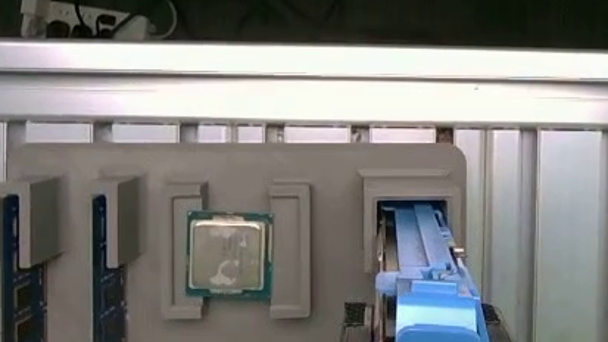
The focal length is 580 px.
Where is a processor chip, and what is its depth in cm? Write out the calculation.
Position in the image: (230, 243)
Endpoints: (187, 253), (269, 256)
Apparent size = sqrt((269 - 187)^2 + (256 - 253)^2) = 82 px
Real size: about 3.5 cm
Depth = focal length * real size / apparent size = 580 * 3.5 / 82 = 24.8 cm
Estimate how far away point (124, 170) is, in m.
0.261
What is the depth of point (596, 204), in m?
0.279
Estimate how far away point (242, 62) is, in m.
0.271
